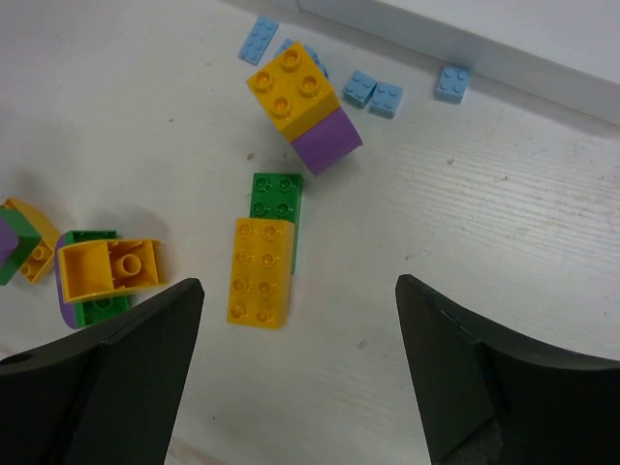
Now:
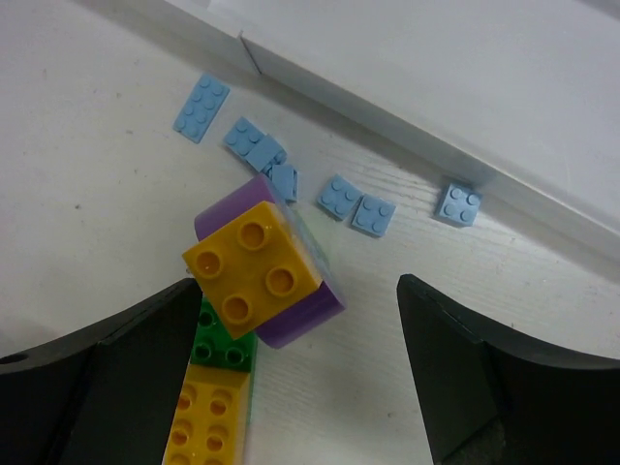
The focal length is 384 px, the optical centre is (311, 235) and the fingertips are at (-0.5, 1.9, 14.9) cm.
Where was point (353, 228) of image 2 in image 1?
[371, 112]
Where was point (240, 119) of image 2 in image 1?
[286, 40]
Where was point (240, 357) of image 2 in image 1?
[287, 210]
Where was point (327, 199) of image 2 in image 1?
[350, 87]
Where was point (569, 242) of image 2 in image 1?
[549, 105]
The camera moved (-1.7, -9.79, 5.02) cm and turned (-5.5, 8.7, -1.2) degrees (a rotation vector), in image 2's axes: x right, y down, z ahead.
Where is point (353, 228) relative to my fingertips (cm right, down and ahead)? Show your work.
In image 1: (371, 112)
Lens distortion: small
With the camera's turn undone = (371, 112) rotated by (5.5, -8.7, 1.2) degrees = (316, 72)
Disparity in y = 72 - 228 = -156 px
Pixels from centre = 72 - 235 = -163 px
Depth = (focal length × move down - pixels from centre × move ahead) / disparity = (384 × (-9.79) - (-163) × 5.02) / (-156) = (-3759.36 - (-818.26)) / (-156) = -2941.1 / (-156) = 18.9 cm
Right of the camera = (x - centre x) × depth / focal length = (353 - 311) × 18.9 / 384 = 2.1 cm
Down from the camera = (y - centre y) × depth / focal length = (228 - 235) × 18.9 / 384 = -0.3 cm
From the fingertips = (right, down, depth) - fingertips = (2.1, -0.3, 18.9) - (-0.5, 1.9, 14.9) = (2.6, -2.2, 4.0) cm
Between the fingers? no
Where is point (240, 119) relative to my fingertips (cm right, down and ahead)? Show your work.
In image 1: (286, 40)
Lens distortion: small
With the camera's turn undone = (286, 40) rotated by (5.5, -8.7, 1.2) degrees = (228, -15)
Disparity in y = -15 - 119 = -134 px
Pixels from centre = -15 - 235 = -250 px
Depth = (focal length × move down - pixels from centre × move ahead) / disparity = (384 × (-9.79) - (-250) × 5.02) / (-134) = (-3759.36 - (-1255)) / (-134) = -2504.36 / (-134) = 18.7 cm
Right of the camera = (x - centre x) × depth / focal length = (240 - 311) × 18.7 / 384 = -3.5 cm
Down from the camera = (y - centre y) × depth / focal length = (119 - 235) × 18.7 / 384 = -5.6 cm
From the fingertips = (right, down, depth) - fingertips = (-3.5, -5.6, 18.7) - (-0.5, 1.9, 14.9) = (-3.0, -7.5, 3.8) cm
Between the fingers? no
